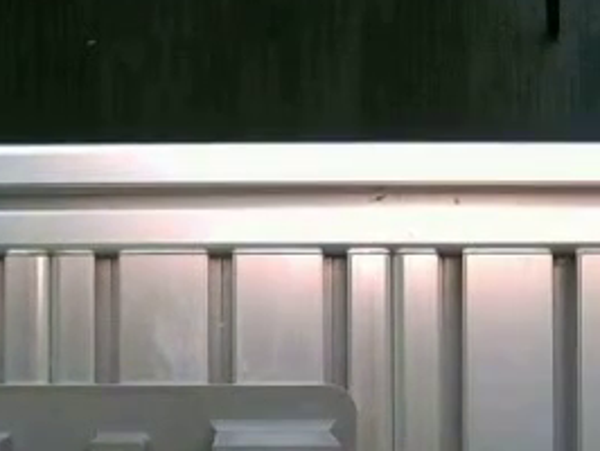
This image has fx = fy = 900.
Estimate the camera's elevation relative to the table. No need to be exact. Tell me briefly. The lens's height over the table is 12 inches.
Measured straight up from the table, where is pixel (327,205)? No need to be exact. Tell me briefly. Relative to the table, the height of pixel (327,205) is 0 inches.
